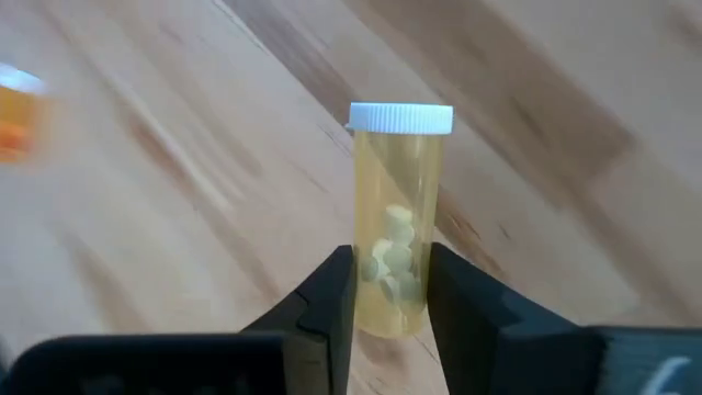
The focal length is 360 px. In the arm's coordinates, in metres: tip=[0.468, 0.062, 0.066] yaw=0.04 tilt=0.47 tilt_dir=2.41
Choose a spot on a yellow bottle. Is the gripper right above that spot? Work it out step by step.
Yellow bottle: pixel (397, 219)
Spot straight below the gripper: (392, 257)
Gap right in the image ~ 0.005 m
Gap up in the image ~ 0.013 m
Image right, in the arm's axes = (cos(yaw), sin(yaw)) = (cos(0.04), sin(0.04)) = (0.999, 0.040)
Image up, in the arm's axes = (-sin(yaw), cos(yaw)) = (-0.040, 0.999)
Move = gap right * image right + gap up * image up = 0.005 * (0.999, 0.040) + 0.013 * (-0.040, 0.999) = (0.004, 0.013) m
New position = tip + move = (0.468, 0.062) + (0.004, 0.013) = (0.472, 0.075) m
Distance to move = sqrt(0.004**2 + 0.013**2) = 0.014 m
Lined up (within 0.02 m)? 0.014 < 0.02, so yes
